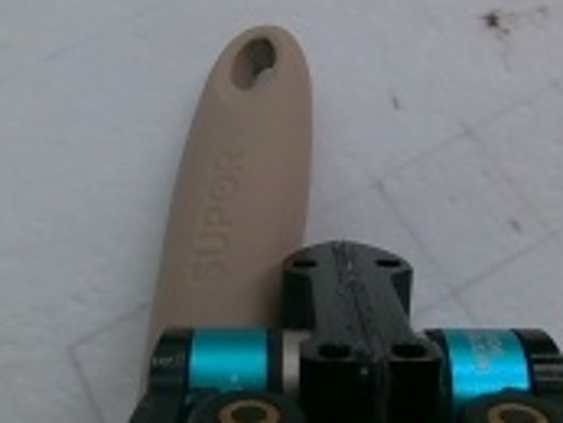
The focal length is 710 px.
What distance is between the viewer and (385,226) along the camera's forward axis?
12.2 cm

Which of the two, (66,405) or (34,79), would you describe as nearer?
(66,405)

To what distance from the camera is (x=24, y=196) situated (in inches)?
5.03

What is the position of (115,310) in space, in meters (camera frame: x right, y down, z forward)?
(-0.028, 0.017, 0.117)

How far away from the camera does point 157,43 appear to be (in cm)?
14.3

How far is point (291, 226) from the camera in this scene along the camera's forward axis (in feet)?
0.356

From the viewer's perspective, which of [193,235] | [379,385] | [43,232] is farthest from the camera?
[43,232]

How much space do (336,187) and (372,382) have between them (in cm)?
6.1

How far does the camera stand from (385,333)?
0.246 ft

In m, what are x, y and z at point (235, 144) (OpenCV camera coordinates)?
(-0.007, -0.010, 0.110)

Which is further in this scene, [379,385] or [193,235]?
[193,235]

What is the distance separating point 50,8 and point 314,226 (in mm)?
74

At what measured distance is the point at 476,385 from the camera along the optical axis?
2.89 inches

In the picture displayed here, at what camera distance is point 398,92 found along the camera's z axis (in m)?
0.135

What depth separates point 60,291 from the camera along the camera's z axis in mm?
119

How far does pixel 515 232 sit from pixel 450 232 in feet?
0.036

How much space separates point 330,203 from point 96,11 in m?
0.065

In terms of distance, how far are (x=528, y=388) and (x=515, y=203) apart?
5.6cm

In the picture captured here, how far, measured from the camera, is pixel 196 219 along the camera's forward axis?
10.6cm

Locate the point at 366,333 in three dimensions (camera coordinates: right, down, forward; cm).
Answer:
(0.9, 1.3, 7.5)

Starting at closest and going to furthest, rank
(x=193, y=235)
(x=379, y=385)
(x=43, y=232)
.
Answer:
(x=379, y=385) < (x=193, y=235) < (x=43, y=232)

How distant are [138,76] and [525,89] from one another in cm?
7.3
